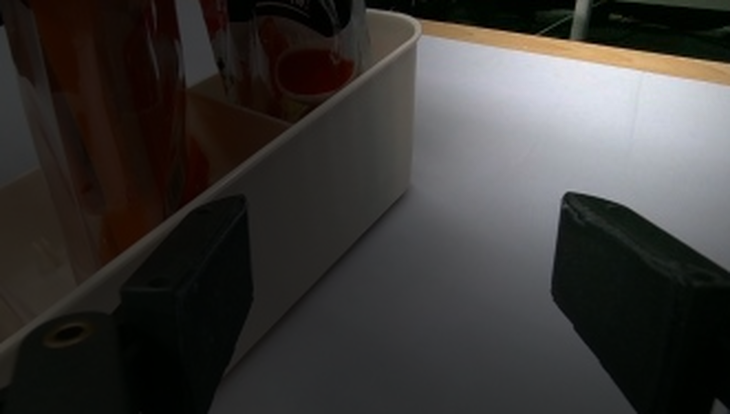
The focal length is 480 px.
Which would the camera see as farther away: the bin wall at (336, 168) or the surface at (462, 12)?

the surface at (462, 12)

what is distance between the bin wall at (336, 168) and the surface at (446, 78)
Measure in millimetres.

202 mm

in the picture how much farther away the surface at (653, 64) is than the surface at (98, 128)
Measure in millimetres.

259 mm

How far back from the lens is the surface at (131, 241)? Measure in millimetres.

130 mm

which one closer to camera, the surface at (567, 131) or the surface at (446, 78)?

the surface at (567, 131)

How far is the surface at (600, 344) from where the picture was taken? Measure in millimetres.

85 mm

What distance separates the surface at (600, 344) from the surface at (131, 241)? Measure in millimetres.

116 mm

